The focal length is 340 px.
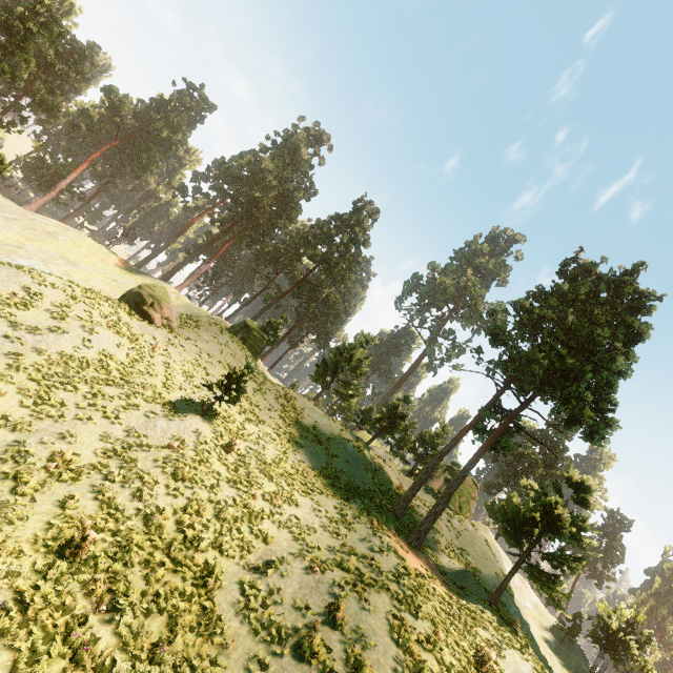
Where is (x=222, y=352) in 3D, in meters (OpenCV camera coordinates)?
(-9.50, 1.36, 28.02)

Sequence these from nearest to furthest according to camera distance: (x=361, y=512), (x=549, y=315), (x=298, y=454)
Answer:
(x=361, y=512) → (x=298, y=454) → (x=549, y=315)

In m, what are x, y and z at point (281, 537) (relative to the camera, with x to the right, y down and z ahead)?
(-2.19, 7.98, 13.34)

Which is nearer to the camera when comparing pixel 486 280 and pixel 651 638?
pixel 651 638

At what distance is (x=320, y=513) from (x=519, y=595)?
105ft

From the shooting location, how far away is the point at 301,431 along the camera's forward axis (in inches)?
955

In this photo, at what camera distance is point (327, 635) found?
9523mm

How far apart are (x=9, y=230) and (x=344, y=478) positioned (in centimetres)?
4537

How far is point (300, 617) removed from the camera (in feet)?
32.4

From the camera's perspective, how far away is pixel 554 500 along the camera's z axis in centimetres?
1797

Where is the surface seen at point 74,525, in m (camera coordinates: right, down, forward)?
(-7.30, 5.25, 9.36)

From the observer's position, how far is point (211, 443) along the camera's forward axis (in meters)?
16.2

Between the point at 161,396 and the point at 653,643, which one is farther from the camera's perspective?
the point at 653,643

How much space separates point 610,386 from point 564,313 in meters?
5.28

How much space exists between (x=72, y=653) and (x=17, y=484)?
219 inches

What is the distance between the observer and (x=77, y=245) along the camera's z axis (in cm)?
4606

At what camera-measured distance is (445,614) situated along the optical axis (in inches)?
529

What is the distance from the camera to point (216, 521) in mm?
12219

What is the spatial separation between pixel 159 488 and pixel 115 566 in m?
3.52

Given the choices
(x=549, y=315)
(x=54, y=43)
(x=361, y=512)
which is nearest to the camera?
(x=361, y=512)

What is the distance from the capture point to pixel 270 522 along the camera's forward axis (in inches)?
545

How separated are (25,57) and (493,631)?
59100 millimetres
